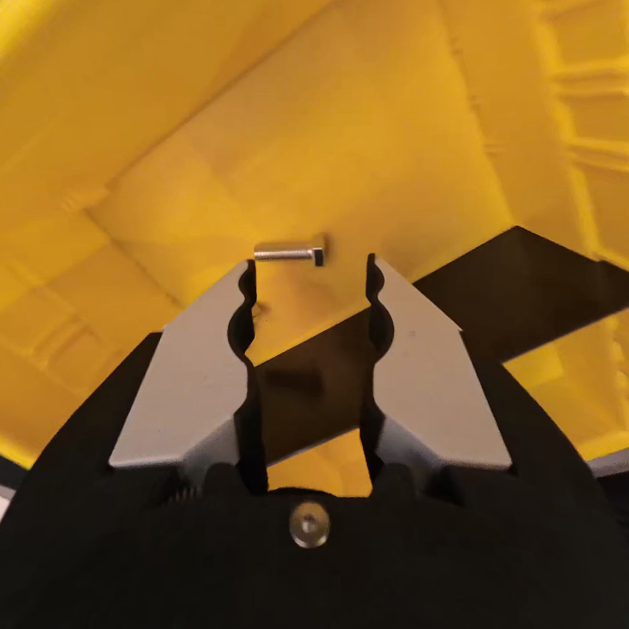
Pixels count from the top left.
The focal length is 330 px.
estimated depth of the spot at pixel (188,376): 3.1 in
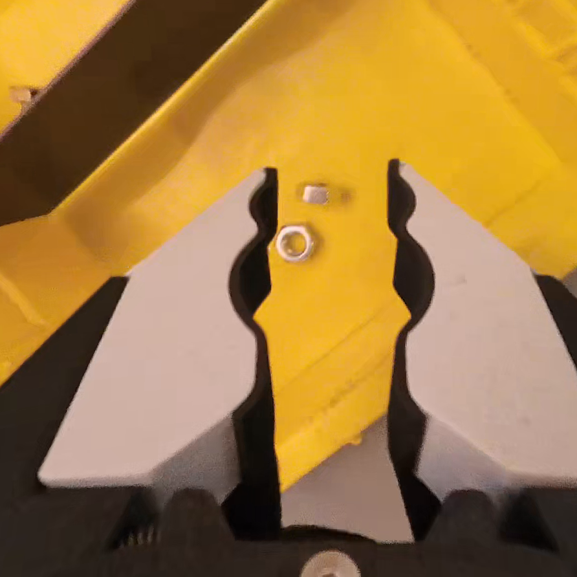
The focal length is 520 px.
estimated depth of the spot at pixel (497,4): 5.9 in
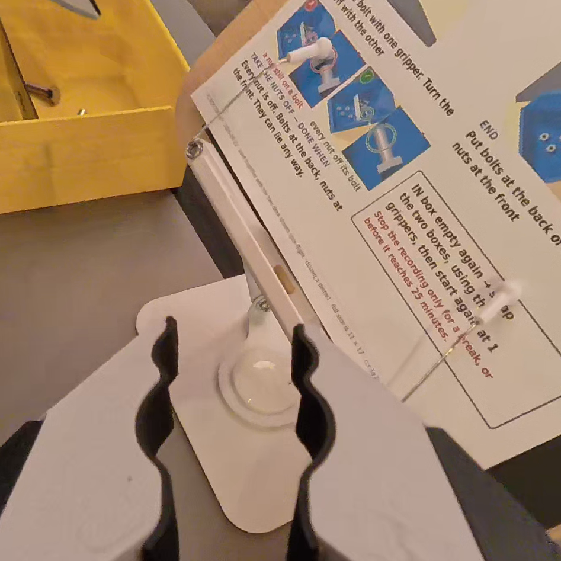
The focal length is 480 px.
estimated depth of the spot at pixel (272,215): 11.2 in
